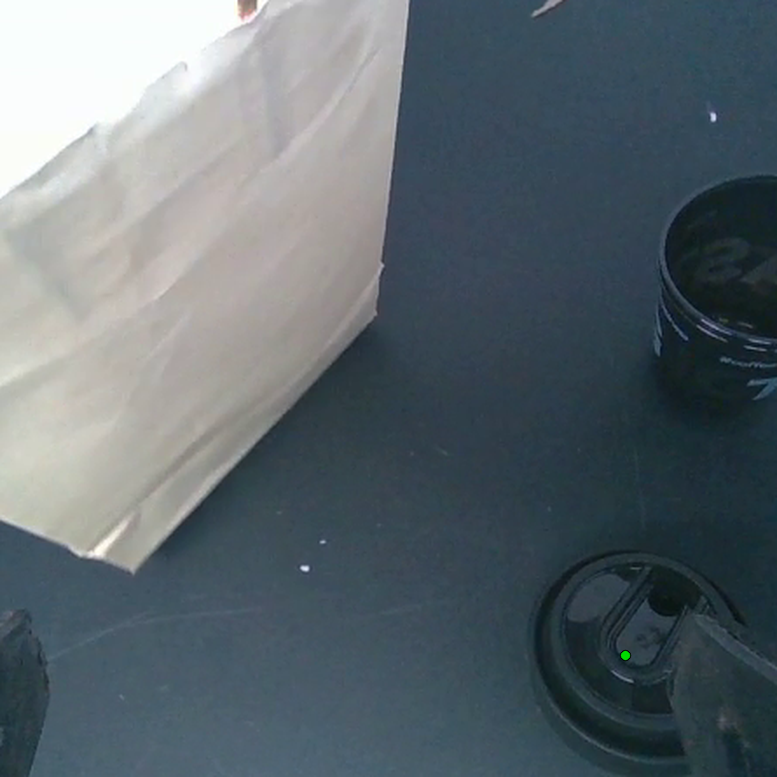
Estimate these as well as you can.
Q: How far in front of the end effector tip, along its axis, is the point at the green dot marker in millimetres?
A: 132 millimetres
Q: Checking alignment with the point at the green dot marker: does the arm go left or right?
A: Right
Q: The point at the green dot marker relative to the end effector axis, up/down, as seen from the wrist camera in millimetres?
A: Down 132 millimetres
